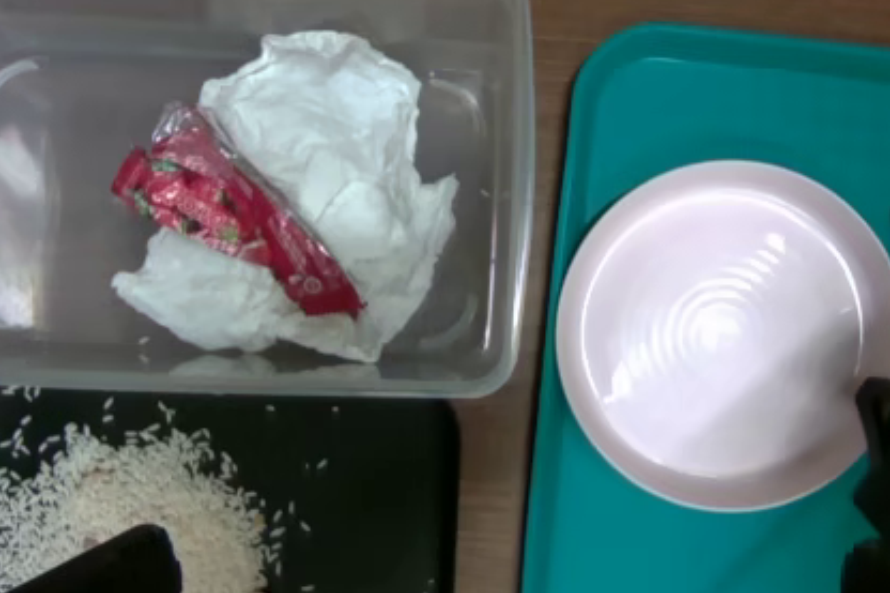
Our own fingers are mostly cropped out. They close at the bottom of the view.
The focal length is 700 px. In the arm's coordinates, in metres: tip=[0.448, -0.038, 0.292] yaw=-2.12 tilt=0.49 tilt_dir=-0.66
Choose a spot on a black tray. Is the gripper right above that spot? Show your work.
Black tray: pixel (381, 510)
Going straight down, the gripper lands at: (480, 395)
Gap right in the image ≈ -0.054 m
Gap up in the image ≈ -0.063 m
Image right, in the arm's axes = (cos(yaw), sin(yaw)) = (cos(-2.12), sin(-2.12)) = (-0.522, -0.853)
Image up, in the arm's axes = (-sin(yaw), cos(yaw)) = (0.853, -0.522)
Move = gap right · image right + gap up · image up = -0.054 · (-0.522, -0.853) + (-0.063) · (0.853, -0.522) = (-0.026, 0.079) m
Goal = tip + move = (0.448, -0.038) + (-0.026, 0.079) = (0.422, 0.041) m
Length of the move = √((-0.026)² + 0.079²) = 0.083 m
Lined up (within 0.02 m)? 0.083 ≥ 0.02, so no
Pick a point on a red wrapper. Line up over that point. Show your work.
Red wrapper: pixel (223, 210)
Going straight down, the gripper lands at: (480, 395)
Gap right in the image ≈ -0.132 m
Gap up in the image ≈ 0.095 m
Image right, in the arm's axes = (cos(yaw), sin(yaw)) = (cos(-2.12), sin(-2.12)) = (-0.522, -0.853)
Image up, in the arm's axes = (-sin(yaw), cos(yaw)) = (0.853, -0.522)
Move = gap right · image right + gap up · image up = -0.132 · (-0.522, -0.853) + 0.095 · (0.853, -0.522) = (0.150, 0.063) m
Goal = tip + move = (0.448, -0.038) + (0.150, 0.063) = (0.598, 0.025) m
Length of the move = √(0.150² + 0.063²) = 0.163 m
Lined up before moving (within 0.02 m)? 0.163 ≥ 0.02, so no
